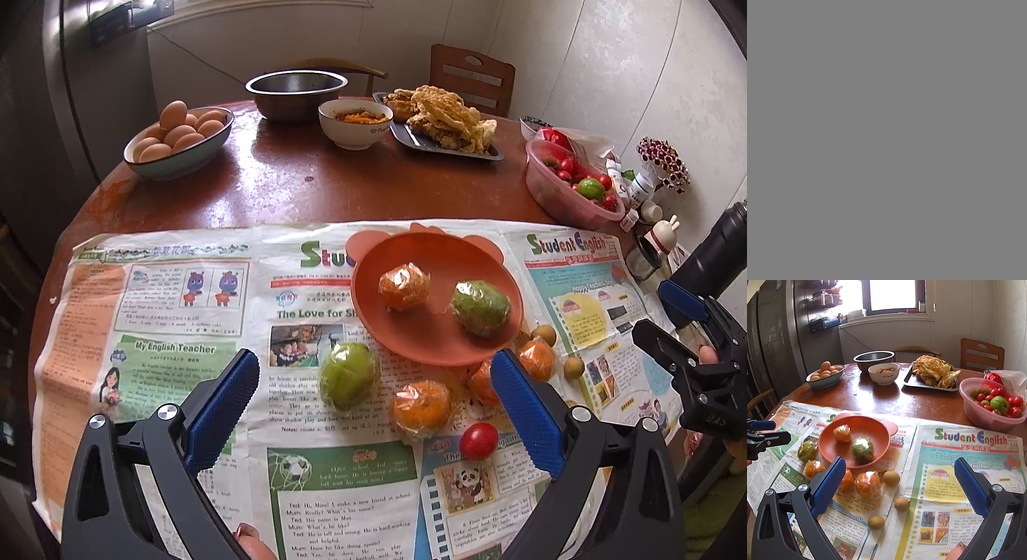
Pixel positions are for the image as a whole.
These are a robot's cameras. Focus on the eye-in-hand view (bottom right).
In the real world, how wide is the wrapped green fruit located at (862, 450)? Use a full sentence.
Side to side, the width of the wrapped green fruit located at (862, 450) is about 0.039 m.

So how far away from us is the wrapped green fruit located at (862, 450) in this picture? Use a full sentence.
Relative to the camera, the wrapped green fruit located at (862, 450) sits at a depth of 0.223 m.

